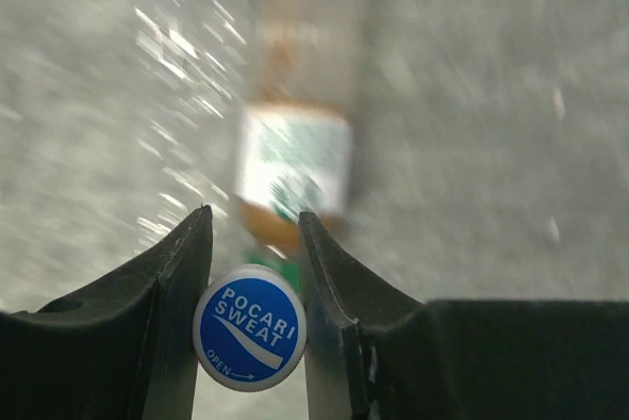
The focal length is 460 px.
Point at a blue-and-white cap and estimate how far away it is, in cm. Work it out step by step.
Position in the image: (249, 313)
Edge pixels: (218, 280), (280, 381)
Span in the image = sqrt((280 - 218)**2 + (381 - 280)**2) = 119 px
True span ~ 2.7 cm
Distance = focal length * true span / span in the image = 460 * 2.7 / 119 = 10.4 cm
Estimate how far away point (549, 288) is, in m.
0.25
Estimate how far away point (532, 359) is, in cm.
3.1
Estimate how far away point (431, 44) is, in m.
0.26
